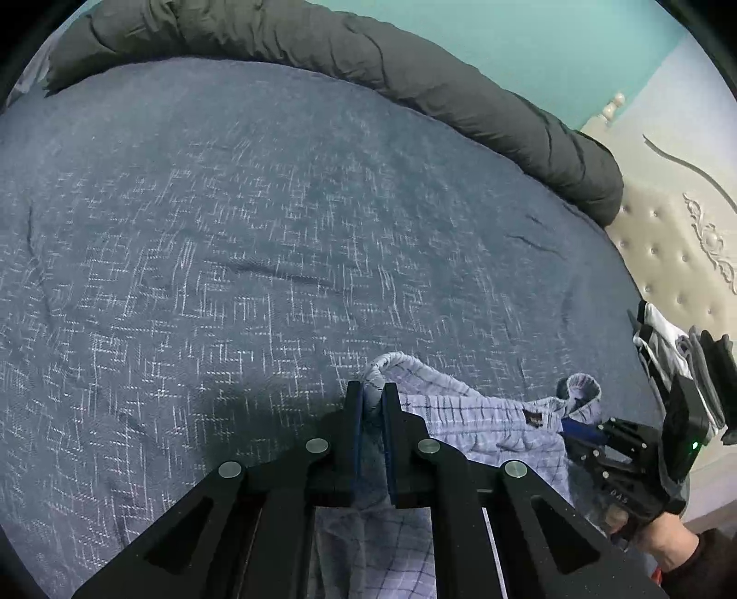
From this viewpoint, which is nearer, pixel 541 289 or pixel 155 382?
pixel 155 382

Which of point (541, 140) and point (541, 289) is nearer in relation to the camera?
point (541, 289)

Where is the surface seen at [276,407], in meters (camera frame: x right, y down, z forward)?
(-0.046, 0.046, 0.130)

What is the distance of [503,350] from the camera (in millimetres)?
226

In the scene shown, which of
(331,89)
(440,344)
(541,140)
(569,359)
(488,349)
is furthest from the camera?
(541,140)

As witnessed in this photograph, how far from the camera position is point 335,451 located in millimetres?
77

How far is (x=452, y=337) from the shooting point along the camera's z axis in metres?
0.206

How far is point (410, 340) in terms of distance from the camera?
0.187 meters

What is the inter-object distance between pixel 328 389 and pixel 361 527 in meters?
0.077

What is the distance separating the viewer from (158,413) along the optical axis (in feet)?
0.331

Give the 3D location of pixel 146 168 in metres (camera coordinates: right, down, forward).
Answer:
(-0.181, -0.118, 0.153)

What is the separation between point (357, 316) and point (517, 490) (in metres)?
0.138

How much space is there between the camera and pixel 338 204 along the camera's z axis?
22.5 centimetres

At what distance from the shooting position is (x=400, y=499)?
0.209 feet

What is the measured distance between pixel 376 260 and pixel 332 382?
0.102 metres

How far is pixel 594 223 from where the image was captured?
723 mm

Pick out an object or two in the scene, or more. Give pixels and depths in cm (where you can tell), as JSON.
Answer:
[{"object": "waistband", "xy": [392, 362], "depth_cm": 16.2}, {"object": "tufted beige headboard", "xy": [667, 249]}, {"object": "shorts", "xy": [484, 423], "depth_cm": 16.9}]

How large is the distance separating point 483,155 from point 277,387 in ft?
2.027
